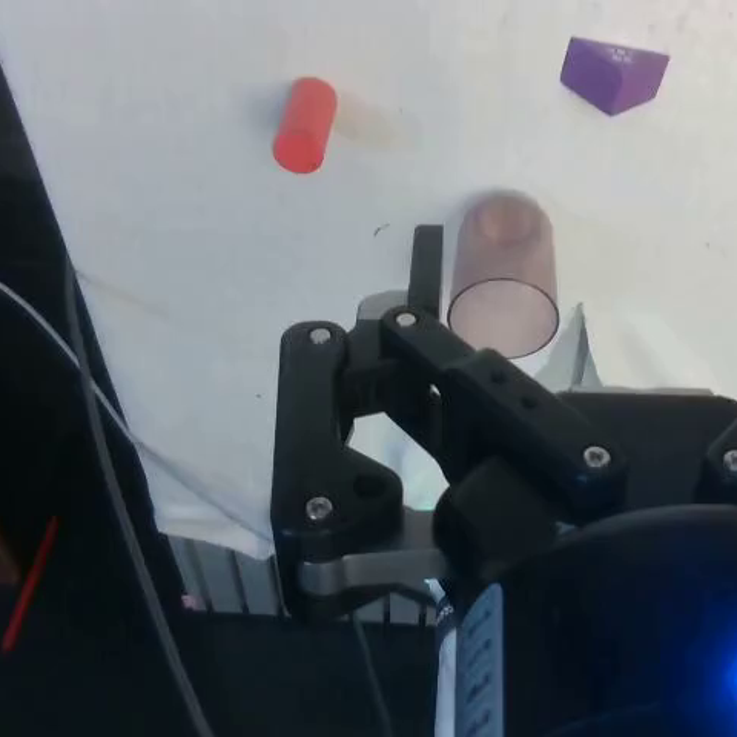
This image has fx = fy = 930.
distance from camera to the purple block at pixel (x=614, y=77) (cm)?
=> Somewhere near 51.9 centimetres.
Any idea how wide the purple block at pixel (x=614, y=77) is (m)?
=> It's about 0.035 metres across.
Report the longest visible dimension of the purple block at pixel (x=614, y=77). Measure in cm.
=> Around 5.7 centimetres, longest side.
